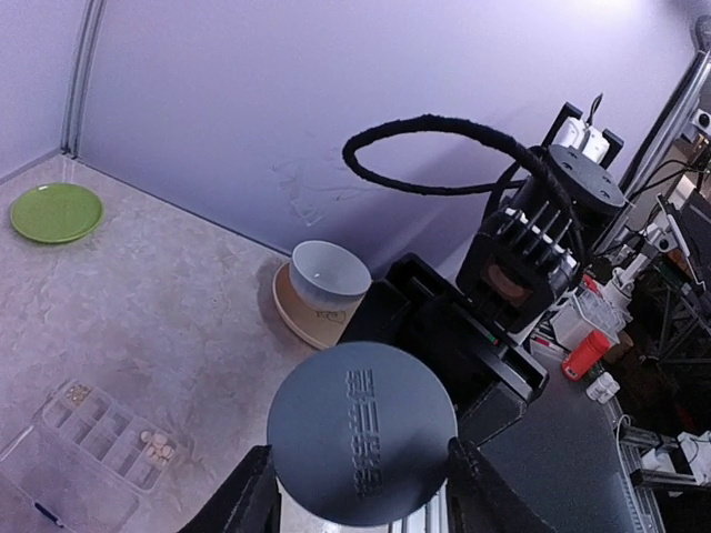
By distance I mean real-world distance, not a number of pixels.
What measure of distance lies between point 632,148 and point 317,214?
59.9 cm

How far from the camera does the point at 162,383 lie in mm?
369

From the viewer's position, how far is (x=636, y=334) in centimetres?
297.2

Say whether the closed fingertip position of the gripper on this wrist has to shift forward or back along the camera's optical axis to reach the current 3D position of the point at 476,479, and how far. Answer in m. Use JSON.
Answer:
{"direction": "back", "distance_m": 0.021}

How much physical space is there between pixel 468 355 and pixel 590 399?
716 millimetres

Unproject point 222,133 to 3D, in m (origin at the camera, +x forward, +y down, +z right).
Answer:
(0.633, -0.233, -0.234)

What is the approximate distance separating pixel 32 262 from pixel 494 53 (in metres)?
0.726

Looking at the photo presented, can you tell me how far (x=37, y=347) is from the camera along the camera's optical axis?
1.037 feet

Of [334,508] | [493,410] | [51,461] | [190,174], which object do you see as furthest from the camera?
[190,174]

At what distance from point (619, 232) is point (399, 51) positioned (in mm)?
517

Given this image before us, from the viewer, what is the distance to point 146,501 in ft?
0.874

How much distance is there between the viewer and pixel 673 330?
2832 millimetres

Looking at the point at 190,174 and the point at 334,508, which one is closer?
the point at 334,508

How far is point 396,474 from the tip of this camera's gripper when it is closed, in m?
0.010

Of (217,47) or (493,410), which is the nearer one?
(493,410)

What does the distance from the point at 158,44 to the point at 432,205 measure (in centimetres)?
57.0

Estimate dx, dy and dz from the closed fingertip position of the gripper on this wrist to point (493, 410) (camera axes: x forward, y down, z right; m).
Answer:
(0.062, 0.012, 0.058)

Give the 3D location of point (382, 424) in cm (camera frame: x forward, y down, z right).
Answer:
(9.3, 3.9, 0.7)

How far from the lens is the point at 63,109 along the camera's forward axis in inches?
22.68

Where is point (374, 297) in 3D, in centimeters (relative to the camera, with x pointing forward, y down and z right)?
(18.6, 1.4, 0.9)

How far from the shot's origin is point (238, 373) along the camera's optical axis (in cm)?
42.7

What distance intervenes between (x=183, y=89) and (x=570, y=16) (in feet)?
2.160

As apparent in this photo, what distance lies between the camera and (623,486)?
1.677ft

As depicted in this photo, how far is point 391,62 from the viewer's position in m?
0.551

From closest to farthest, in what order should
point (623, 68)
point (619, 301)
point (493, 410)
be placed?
1. point (493, 410)
2. point (623, 68)
3. point (619, 301)

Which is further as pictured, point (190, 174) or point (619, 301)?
point (619, 301)

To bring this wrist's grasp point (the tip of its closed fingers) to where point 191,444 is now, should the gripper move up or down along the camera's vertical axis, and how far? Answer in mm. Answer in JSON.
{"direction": "down", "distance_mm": 122}
